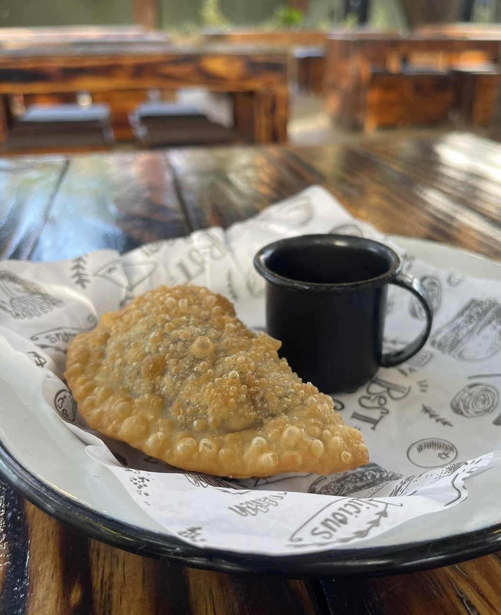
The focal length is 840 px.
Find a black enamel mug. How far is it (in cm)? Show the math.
Position in the image: (334, 307)
Endpoints: (289, 238), (376, 369)
Size in the image = sqrt((376 - 289)^2 + (369 - 238)^2) = 157 px
Real size: about 6.7 cm
Depth = focal length * real size / size in the image = 840 * 6.7 / 157 = 35.8 cm
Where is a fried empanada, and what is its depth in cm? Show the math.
Position in the image: (205, 392)
Endpoints: (75, 338), (365, 458)
Size in the image = sqrt((365 - 75)^2 + (458 - 338)^2) = 314 px
Real size: about 11.7 cm
Depth = focal length * real size / size in the image = 840 * 11.7 / 314 = 31.3 cm
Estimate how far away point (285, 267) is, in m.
0.384
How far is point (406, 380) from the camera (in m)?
0.375
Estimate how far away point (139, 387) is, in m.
0.320
